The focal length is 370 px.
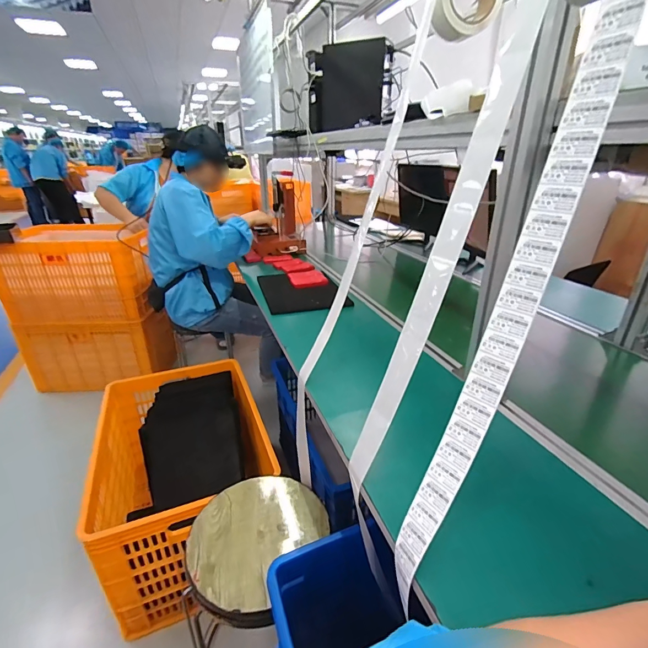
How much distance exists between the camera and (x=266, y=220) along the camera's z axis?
1489 mm

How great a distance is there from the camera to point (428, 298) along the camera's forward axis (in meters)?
0.469

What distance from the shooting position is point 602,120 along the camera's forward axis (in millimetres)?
335

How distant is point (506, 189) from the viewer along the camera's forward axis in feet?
1.883

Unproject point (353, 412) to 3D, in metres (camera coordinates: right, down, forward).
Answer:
(0.052, 0.157, 0.651)

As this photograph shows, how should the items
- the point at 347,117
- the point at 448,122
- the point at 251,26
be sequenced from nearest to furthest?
the point at 448,122 → the point at 347,117 → the point at 251,26

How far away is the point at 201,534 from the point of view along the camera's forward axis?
0.734 metres

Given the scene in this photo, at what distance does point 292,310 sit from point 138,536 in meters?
0.658

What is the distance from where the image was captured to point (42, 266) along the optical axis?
1570 mm

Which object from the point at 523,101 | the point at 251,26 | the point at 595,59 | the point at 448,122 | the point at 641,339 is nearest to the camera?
the point at 595,59

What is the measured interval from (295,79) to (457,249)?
1.294m

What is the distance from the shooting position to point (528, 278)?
38.2 centimetres

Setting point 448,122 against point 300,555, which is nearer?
point 300,555

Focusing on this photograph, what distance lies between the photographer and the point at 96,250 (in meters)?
1.545

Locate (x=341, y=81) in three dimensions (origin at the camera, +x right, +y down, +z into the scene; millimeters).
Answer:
(61, -849, 1293)

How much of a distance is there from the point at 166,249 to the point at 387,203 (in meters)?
1.359

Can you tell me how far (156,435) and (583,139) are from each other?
1.074m

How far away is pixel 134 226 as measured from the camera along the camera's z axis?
1.881 m

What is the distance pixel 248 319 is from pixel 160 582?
90.4cm

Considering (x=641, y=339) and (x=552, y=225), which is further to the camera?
(x=641, y=339)

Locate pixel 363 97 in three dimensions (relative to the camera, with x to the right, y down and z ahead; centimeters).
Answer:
(13.8, -79.0, 128.7)

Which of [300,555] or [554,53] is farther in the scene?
[300,555]

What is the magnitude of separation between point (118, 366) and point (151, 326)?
26.6cm
